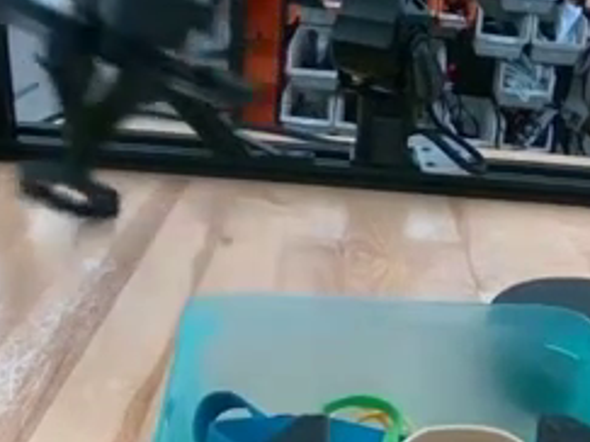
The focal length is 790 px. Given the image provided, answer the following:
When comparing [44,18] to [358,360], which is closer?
[358,360]

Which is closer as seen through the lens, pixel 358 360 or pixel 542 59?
pixel 358 360

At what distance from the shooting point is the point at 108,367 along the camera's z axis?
1.384ft

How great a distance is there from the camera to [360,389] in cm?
37.7

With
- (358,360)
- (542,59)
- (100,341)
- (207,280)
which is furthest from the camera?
(542,59)

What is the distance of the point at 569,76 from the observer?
2273 mm

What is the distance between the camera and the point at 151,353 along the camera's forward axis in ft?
1.445

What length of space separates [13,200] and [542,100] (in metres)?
1.888

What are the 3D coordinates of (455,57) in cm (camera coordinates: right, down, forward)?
(46.1, -46.2, 229.1)

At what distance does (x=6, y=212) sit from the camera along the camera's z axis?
0.632 m

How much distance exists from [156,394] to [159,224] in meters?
0.239

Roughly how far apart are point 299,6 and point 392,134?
182.1 cm

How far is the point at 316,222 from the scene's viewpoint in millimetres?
646

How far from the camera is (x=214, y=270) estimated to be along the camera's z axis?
0.547 metres

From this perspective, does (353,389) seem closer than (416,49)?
Yes

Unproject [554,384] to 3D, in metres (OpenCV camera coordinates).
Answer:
(0.124, 0.078, 0.363)

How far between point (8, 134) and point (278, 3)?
6.124ft

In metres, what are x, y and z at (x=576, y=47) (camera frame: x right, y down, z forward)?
(0.767, -0.468, 2.155)

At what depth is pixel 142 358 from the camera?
43.4 centimetres

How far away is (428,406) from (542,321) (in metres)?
0.070

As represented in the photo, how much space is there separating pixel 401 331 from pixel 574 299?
0.500 feet

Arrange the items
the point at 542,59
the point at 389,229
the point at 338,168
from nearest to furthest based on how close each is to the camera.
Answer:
the point at 389,229, the point at 338,168, the point at 542,59

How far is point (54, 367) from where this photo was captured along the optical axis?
420mm
